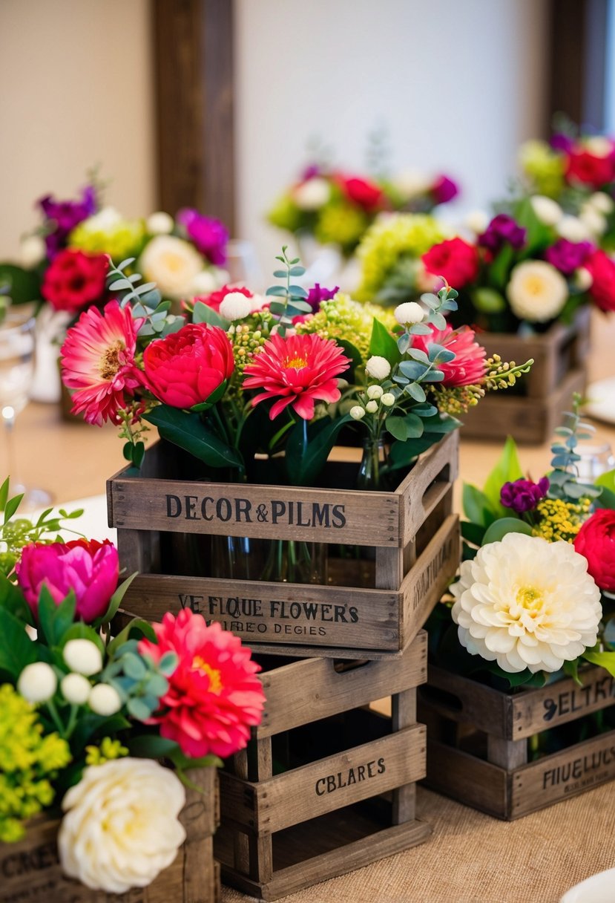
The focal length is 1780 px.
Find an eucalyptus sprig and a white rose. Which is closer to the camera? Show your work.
Eucalyptus sprig: pixel (288, 292), depth ≈ 143.4 cm
White rose: pixel (121, 824), depth ≈ 113.7 cm
Compare the depths: 113.7 < 143.4
Answer: white rose
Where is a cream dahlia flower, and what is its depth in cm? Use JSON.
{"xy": [527, 603], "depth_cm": 139.0}
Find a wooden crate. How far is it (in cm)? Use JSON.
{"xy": [275, 515], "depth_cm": 134.5}
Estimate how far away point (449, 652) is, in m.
1.484
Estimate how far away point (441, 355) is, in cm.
134.4
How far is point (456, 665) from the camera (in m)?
1.476
